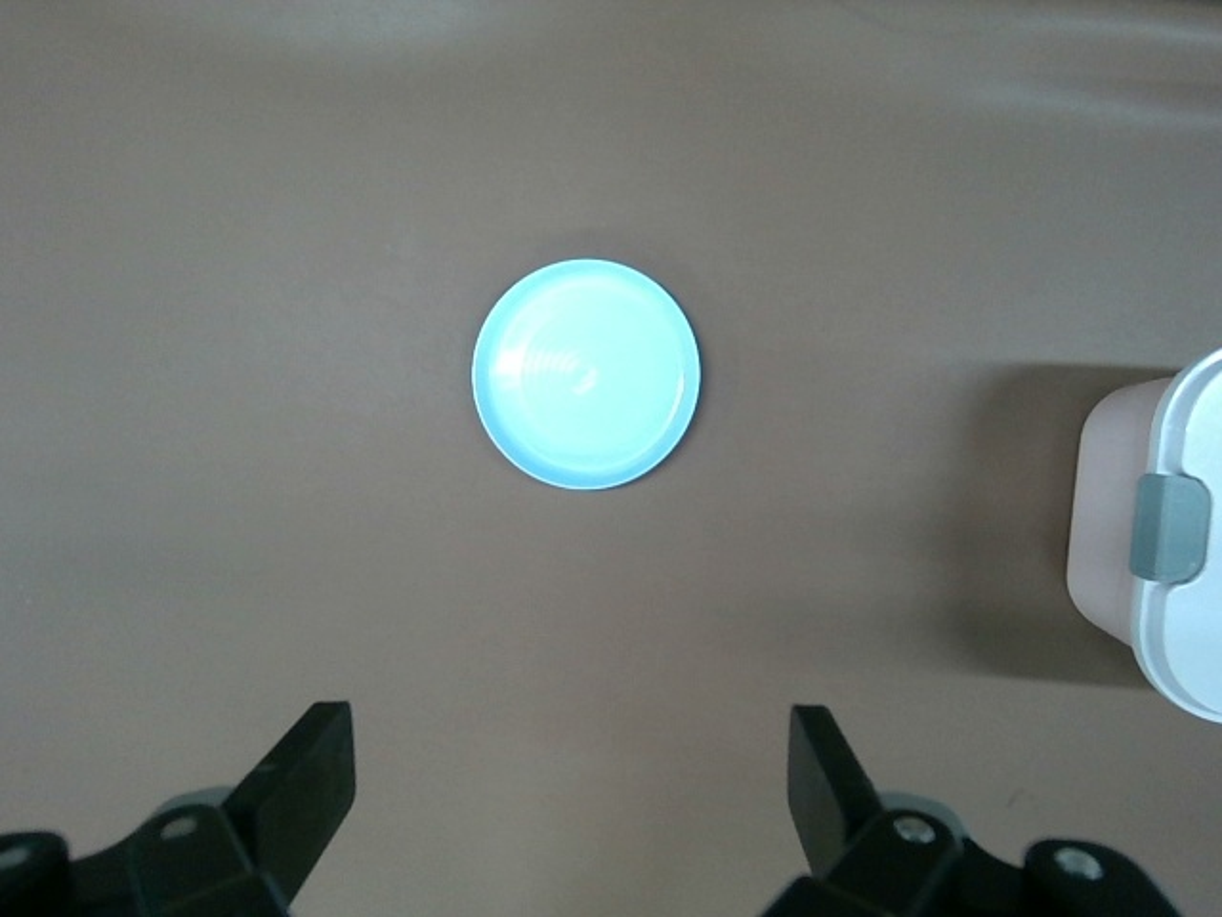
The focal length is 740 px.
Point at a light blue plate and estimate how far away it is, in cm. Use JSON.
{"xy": [587, 358], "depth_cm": 61.2}
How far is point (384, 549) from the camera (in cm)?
63.6
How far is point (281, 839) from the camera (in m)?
0.120
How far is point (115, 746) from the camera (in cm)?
66.4
